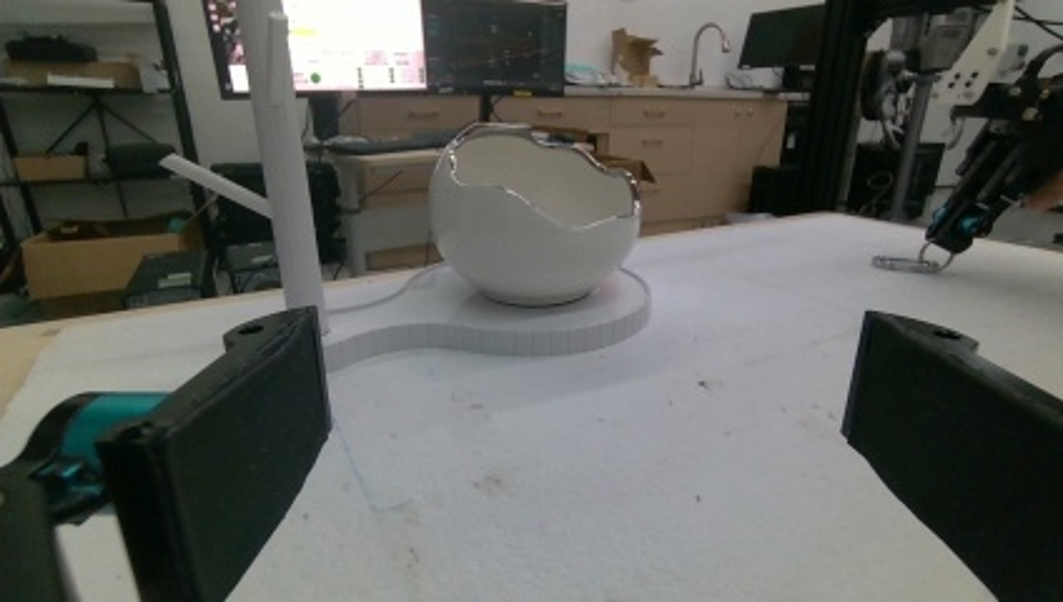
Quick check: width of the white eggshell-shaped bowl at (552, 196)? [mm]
Around 124 mm, I'd say.

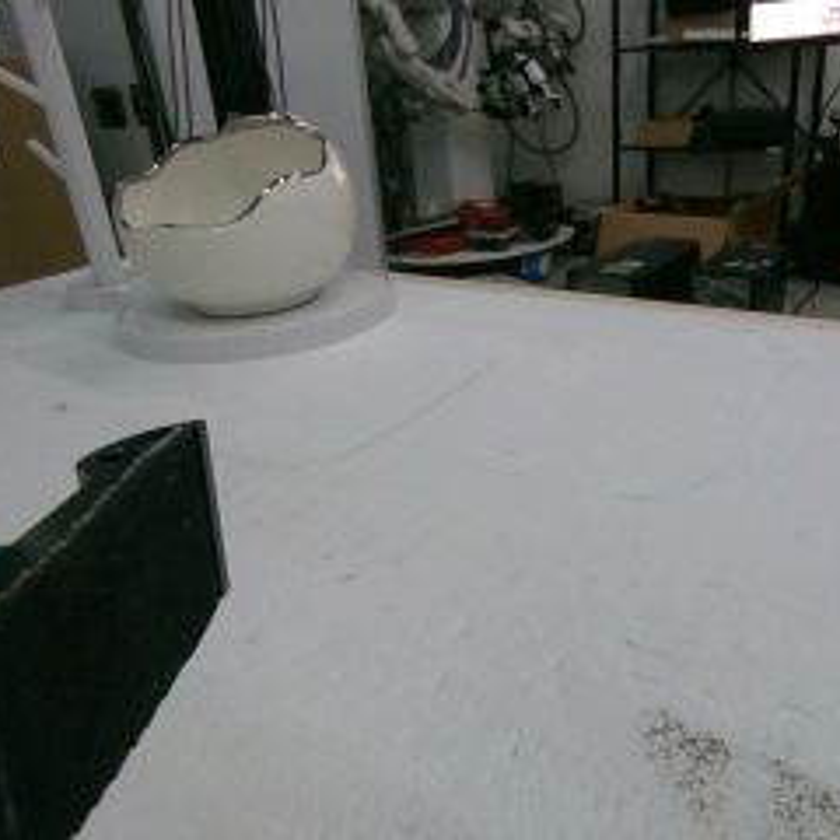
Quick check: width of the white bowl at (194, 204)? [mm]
Around 125 mm, I'd say.

